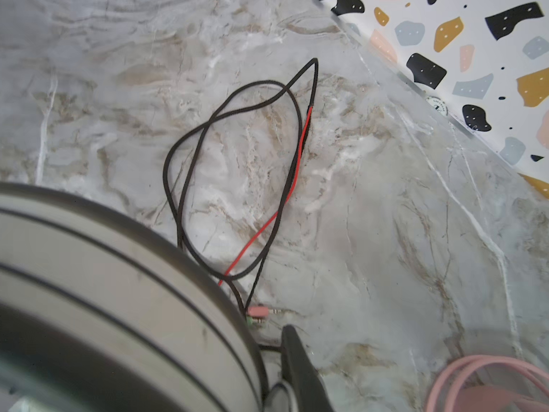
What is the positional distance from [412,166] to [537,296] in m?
0.211

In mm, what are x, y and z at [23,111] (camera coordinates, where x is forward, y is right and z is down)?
(247, -279, -98)

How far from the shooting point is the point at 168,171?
26.5 cm

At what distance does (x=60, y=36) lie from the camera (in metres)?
0.275

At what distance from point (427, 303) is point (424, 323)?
0.021 m

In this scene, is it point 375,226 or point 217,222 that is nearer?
point 217,222

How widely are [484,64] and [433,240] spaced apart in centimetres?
22.7

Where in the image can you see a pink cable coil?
(498,382)

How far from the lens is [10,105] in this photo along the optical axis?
0.246 meters

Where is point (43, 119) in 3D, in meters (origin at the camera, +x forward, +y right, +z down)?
(0.250, -0.258, -0.091)

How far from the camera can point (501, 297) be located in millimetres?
313

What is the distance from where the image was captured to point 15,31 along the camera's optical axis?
10.45 inches

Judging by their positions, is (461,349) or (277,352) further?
(461,349)

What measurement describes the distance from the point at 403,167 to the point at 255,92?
216mm

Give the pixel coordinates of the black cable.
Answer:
[237,182]

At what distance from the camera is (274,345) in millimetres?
247

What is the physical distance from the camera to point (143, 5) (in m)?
0.308

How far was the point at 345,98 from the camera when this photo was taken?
13.26 inches

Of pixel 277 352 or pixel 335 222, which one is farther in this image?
pixel 335 222
